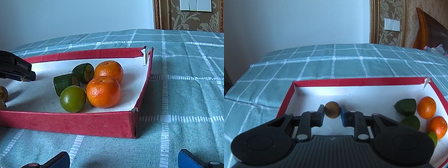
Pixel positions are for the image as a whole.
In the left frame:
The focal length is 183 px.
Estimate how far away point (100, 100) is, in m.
0.218
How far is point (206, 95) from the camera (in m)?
0.237
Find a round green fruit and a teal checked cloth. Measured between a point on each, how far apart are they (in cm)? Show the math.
Round green fruit: pixel (72, 99), depth ~ 21.6 cm
Teal checked cloth: pixel (223, 99), depth ~ 22.7 cm
Offset across the image ~ 20.0 cm
Depth offset = 22.7 - 21.6 = 1.1 cm
Straight-line distance = sqrt(offset across the image**2 + depth offset**2) = sqrt(20.0**2 + 1.1**2) = 20.0 cm
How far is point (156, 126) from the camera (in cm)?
19.9
